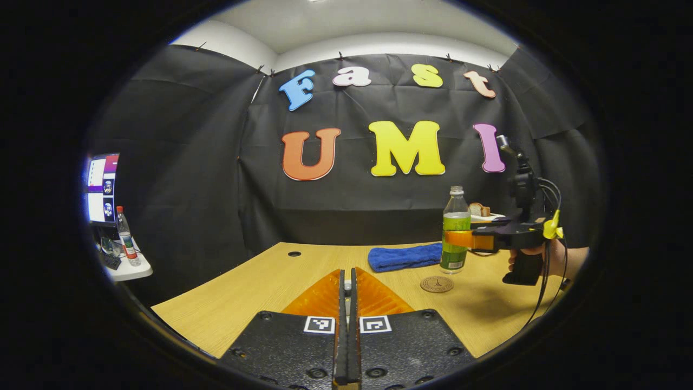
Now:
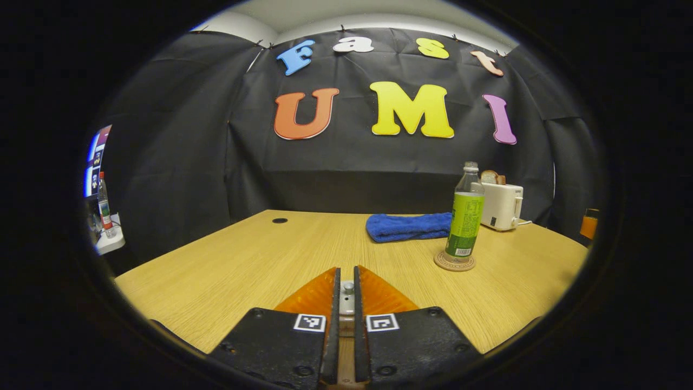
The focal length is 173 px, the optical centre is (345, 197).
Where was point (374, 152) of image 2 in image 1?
[374, 192]
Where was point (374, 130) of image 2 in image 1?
[374, 172]
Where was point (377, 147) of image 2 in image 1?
[376, 187]
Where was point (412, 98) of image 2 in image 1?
[407, 138]
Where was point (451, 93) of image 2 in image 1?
[444, 128]
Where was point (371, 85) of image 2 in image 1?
[370, 126]
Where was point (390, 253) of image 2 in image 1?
[387, 280]
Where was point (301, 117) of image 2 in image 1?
[307, 159]
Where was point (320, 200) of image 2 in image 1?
[328, 234]
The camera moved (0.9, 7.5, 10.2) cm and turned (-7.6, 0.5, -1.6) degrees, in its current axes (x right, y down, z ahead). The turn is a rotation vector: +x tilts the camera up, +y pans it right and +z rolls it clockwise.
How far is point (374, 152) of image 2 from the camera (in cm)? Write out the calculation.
Same point in image 1: (374, 192)
Lens distortion: too large to triangulate
Estimated depth ~ 62.1 cm
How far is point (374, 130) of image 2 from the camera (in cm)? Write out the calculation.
Same point in image 1: (374, 172)
Lens distortion: too large to triangulate
Estimated depth ~ 61.5 cm
